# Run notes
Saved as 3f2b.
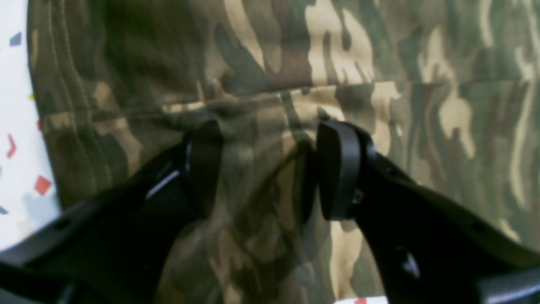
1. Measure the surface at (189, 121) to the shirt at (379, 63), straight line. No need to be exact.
Estimated: 11 centimeters.
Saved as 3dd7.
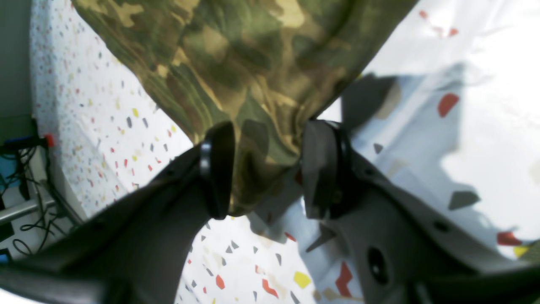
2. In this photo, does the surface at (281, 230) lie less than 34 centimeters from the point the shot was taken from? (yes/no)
yes
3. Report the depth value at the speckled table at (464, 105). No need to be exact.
Roughly 8 centimeters.
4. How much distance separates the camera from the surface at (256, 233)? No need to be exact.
It's roughly 16 centimeters from the lens.
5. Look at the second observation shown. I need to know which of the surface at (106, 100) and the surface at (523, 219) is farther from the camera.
The surface at (106, 100) is the farther one.
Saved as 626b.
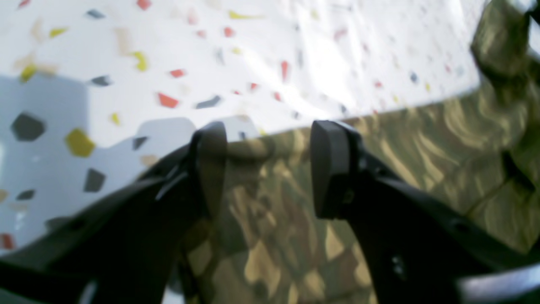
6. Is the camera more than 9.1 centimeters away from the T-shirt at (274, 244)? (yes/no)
yes
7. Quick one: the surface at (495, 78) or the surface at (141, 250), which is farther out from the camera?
I'd go with the surface at (495, 78).
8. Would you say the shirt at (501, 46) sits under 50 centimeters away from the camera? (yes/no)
yes
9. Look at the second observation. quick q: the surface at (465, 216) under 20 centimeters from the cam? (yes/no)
yes
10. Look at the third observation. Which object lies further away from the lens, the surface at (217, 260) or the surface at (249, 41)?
The farther one is the surface at (249, 41).
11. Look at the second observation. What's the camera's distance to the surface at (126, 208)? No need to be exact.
Roughly 6 centimeters.
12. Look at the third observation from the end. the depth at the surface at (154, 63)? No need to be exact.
Around 11 centimeters.
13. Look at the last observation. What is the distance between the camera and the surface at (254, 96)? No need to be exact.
Approximately 16 centimeters.
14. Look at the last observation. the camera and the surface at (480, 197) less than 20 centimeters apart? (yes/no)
no
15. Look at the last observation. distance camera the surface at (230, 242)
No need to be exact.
It's roughly 14 centimeters from the lens.
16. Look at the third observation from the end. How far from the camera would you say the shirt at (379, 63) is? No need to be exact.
13 centimeters, roughly.
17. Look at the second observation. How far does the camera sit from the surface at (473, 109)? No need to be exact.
Close to 8 centimeters.
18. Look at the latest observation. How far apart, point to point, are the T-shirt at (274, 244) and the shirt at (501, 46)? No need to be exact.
Estimated: 41 centimeters.
